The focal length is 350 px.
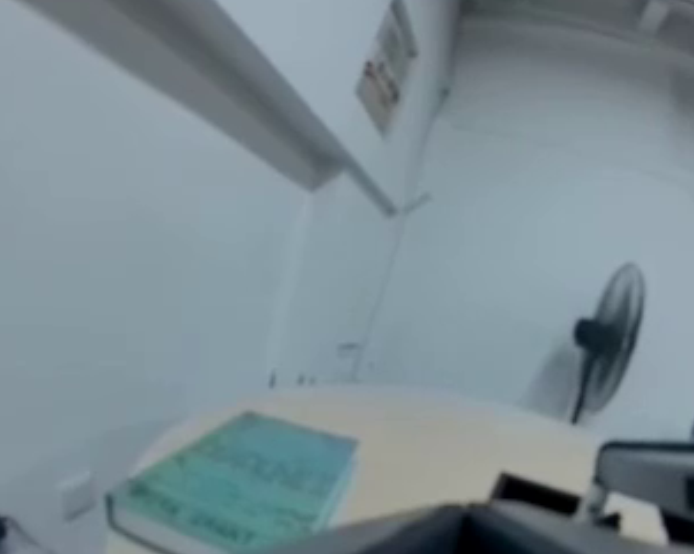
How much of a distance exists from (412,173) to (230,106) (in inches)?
47.49

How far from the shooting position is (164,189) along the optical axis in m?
0.850

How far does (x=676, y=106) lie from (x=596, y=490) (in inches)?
102.53

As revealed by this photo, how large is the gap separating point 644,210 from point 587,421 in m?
1.294

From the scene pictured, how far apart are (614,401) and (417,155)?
1816 millimetres

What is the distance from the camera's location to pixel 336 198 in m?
1.436

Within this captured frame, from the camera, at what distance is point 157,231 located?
0.861m

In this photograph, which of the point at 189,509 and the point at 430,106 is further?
the point at 430,106

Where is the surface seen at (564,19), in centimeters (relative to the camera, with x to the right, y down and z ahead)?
(121.7, -172.2, 170.5)

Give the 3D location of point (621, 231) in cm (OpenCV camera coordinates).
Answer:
(148.6, -31.6, 153.8)

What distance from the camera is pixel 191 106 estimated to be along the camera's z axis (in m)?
0.853

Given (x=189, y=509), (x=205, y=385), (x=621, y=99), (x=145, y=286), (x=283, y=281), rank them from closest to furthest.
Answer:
(x=189, y=509)
(x=145, y=286)
(x=205, y=385)
(x=283, y=281)
(x=621, y=99)

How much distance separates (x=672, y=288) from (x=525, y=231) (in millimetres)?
940

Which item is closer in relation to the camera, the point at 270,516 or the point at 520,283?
the point at 270,516

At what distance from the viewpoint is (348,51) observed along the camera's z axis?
3.627 ft

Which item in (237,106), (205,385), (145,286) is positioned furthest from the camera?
(205,385)

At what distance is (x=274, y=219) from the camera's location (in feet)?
4.161

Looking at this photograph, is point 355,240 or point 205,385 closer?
point 205,385

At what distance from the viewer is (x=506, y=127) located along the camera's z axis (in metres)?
1.849

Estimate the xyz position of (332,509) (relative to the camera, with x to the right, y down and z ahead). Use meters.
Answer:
(-0.028, 0.236, 0.319)

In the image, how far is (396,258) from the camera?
1.980 metres

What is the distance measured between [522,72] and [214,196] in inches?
76.72

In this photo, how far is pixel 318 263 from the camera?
142.2 cm
